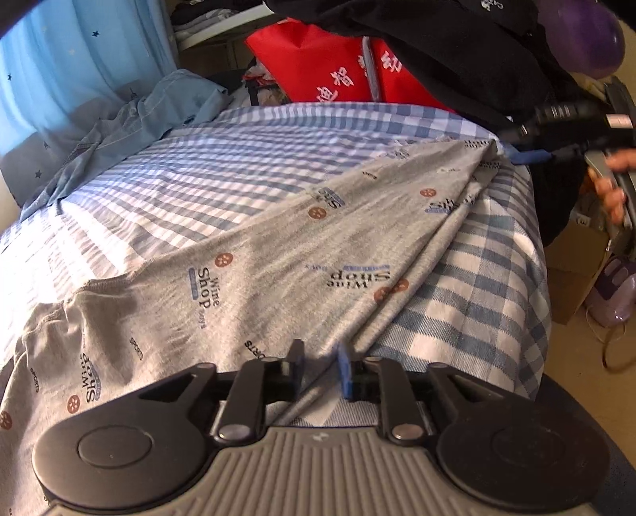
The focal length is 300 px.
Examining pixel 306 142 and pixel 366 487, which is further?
pixel 306 142

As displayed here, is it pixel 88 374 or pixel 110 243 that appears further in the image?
pixel 110 243

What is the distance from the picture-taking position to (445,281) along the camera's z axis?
206 millimetres

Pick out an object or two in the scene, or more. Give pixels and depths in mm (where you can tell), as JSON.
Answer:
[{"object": "black garment", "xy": [457, 52], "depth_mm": 311}, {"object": "purple appliance", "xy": [612, 294]}, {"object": "blue curtain", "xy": [60, 72]}, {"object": "red bag", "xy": [318, 68], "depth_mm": 503}, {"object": "blue checked bed sheet", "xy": [239, 179], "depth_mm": 398}, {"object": "blue denim garment", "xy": [131, 119], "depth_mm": 904}]

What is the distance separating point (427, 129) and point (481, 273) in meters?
0.349

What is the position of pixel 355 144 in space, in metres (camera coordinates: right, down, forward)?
(0.054, -0.209, 0.437)

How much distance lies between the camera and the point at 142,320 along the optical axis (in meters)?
0.192

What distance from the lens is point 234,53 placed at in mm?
1218

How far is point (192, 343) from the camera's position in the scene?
179 mm

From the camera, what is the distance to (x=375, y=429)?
0.061 metres

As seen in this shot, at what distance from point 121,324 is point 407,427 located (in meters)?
0.219

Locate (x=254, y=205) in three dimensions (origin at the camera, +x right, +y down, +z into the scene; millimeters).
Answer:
(-77, -80, 326)

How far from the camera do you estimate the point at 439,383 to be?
0.268 feet

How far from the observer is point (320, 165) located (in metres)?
0.392

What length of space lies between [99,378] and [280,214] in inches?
8.29

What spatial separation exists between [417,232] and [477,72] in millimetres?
328

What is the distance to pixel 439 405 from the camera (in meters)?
0.076

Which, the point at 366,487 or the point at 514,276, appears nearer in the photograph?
the point at 366,487
